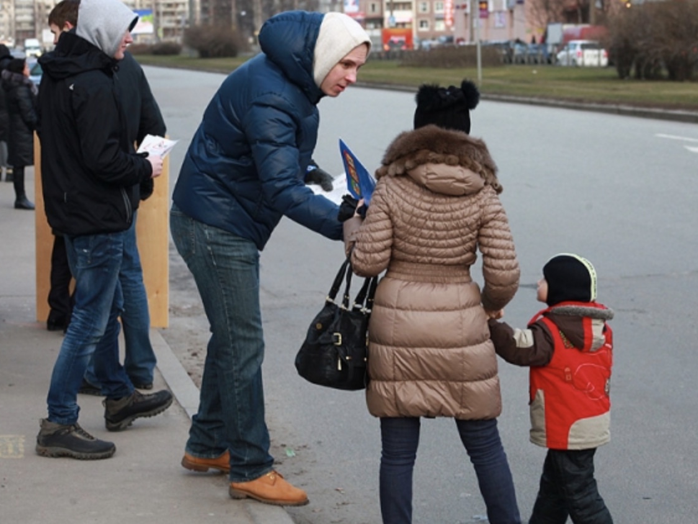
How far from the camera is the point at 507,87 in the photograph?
35554 millimetres

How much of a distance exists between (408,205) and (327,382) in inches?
26.5

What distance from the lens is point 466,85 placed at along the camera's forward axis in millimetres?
4128

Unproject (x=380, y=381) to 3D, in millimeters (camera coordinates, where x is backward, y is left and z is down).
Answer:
(-4090, -105, 397)

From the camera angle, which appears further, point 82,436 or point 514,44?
point 514,44

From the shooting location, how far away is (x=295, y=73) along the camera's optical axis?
4.29 m

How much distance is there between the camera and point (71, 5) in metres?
6.08

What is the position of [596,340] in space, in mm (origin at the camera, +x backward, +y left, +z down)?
(-4049, -815, 258)

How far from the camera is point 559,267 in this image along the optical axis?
13.5 ft

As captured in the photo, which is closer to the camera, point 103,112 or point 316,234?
point 103,112

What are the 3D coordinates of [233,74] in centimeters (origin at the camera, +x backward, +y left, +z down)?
(-449, 42, -68)

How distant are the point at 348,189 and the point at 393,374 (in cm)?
72

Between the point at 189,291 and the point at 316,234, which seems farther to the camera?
the point at 316,234

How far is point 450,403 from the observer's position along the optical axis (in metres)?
4.04

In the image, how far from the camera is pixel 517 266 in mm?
4046

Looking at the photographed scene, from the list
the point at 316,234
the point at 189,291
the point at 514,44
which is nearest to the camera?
the point at 189,291

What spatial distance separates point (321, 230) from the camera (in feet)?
13.8

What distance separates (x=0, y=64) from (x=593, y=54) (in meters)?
47.9

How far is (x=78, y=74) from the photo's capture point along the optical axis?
5.06 metres

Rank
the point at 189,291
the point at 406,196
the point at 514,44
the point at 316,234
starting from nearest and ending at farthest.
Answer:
the point at 406,196 < the point at 189,291 < the point at 316,234 < the point at 514,44

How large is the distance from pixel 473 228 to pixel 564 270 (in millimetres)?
352

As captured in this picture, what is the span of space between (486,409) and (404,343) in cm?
36

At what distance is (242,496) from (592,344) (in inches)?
58.5
